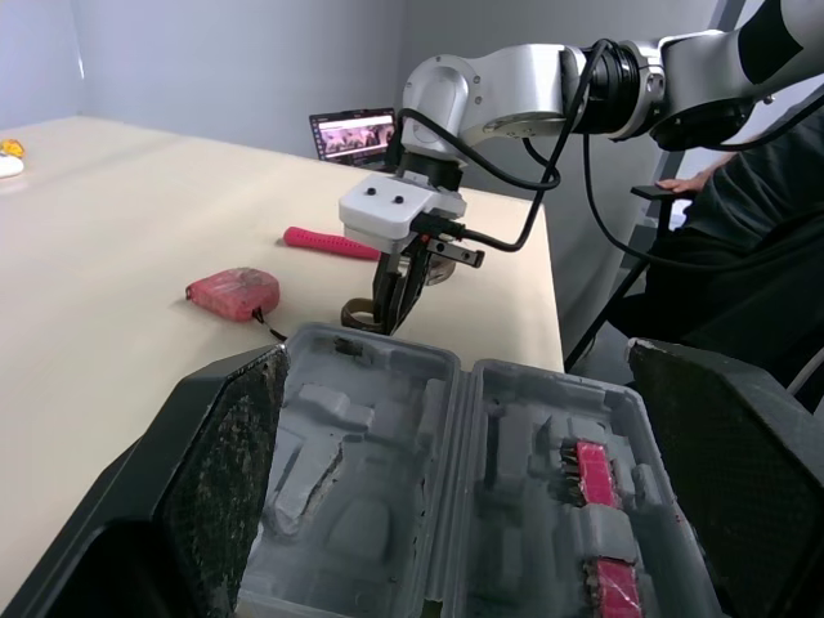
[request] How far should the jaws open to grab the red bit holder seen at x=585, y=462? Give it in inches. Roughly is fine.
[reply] Probably around 1 in.
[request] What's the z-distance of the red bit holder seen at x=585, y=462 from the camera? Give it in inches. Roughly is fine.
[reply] Roughly 11 in.
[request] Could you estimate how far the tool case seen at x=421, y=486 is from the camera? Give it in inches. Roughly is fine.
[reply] Around 10 in.
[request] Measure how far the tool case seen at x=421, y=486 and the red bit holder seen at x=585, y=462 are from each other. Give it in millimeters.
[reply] The distance is about 91 mm.
